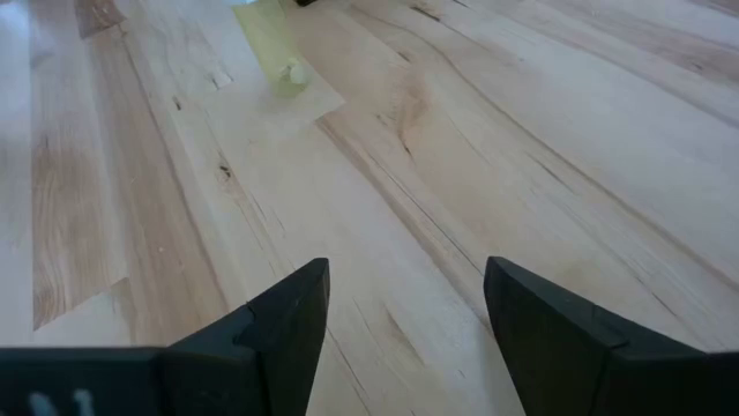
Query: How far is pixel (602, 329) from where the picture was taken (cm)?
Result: Seen from the camera, pixel (602, 329) lies at a depth of 6 cm.
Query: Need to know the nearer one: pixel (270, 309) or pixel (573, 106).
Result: Of pixel (270, 309) and pixel (573, 106), the lower depth value goes to pixel (270, 309).
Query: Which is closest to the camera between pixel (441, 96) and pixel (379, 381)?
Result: Comparing pixel (441, 96) and pixel (379, 381), the smaller distance from the camera belongs to pixel (379, 381).
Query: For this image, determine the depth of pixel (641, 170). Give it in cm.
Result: From where the picture was taken, pixel (641, 170) is about 15 cm away.
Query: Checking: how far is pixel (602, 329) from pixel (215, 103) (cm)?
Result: The distance from pixel (602, 329) to pixel (215, 103) is 23 cm.
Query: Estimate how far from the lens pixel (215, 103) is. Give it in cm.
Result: The camera is separated from pixel (215, 103) by 23 cm.
